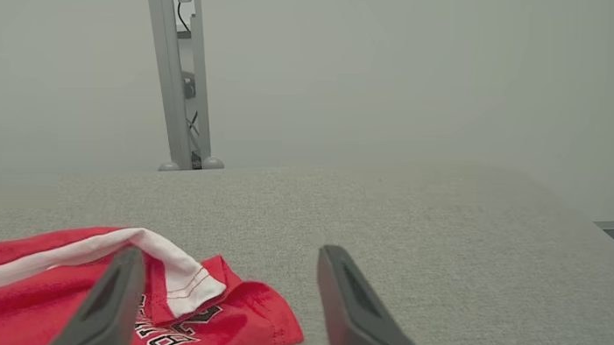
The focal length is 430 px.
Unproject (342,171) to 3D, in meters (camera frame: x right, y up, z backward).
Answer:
(0.035, 0.000, -0.472)

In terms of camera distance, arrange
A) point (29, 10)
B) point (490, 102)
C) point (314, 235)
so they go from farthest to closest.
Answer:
point (490, 102)
point (29, 10)
point (314, 235)

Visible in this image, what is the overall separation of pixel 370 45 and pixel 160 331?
0.597 meters

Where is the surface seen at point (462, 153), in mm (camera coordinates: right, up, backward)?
(266, 29, -829)

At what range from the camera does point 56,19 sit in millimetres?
599

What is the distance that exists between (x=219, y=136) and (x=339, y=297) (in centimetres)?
67.7

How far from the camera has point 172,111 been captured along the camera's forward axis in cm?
70.4

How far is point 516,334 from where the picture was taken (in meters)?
0.271

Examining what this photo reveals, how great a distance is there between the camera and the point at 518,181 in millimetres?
465

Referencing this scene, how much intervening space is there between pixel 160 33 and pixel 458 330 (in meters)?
0.573

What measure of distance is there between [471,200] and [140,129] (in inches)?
20.25

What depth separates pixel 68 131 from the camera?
2.204ft

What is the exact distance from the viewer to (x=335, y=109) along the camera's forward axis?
2.468ft

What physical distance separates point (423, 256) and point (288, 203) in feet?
0.395

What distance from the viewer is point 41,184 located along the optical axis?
0.398 m

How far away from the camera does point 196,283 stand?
0.728ft

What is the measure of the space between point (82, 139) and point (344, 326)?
2.345 feet

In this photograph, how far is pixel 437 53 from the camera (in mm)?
738

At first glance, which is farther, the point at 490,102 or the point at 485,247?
the point at 490,102

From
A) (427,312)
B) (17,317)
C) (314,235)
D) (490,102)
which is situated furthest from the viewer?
(490,102)

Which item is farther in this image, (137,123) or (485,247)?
(137,123)

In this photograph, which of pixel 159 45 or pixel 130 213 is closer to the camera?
pixel 130 213

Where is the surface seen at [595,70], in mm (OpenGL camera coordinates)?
(454, 159, -796)
